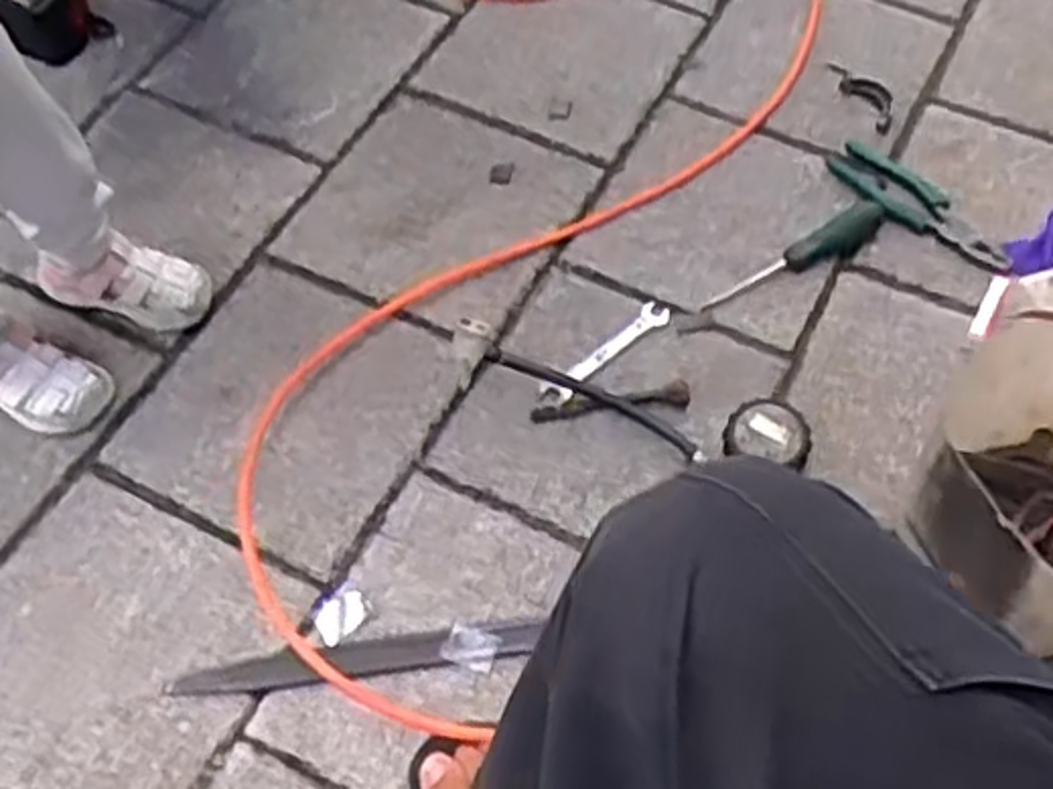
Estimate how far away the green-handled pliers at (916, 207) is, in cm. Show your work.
Opposite edges: (824, 159), (1008, 267)
Real size across the view ≈ 21.4 cm
Apparent size = √((1008 − 824)² + (267 − 159)²) = 213 px
Focal length ≈ 1210 px
Distance = focal length × real size ÷ apparent size = 1210 × 21.4 ÷ 213 = 121.6 cm
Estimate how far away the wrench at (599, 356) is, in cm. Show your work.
Opposite edges: (540, 404), (668, 308)
Real size across the view ≈ 14.4 cm
Apparent size = √((668 − 540)² + (404 − 308)²) = 160 px
Distance = focal length × real size ÷ apparent size = 1210 × 14.4 ÷ 160 = 108.9 cm
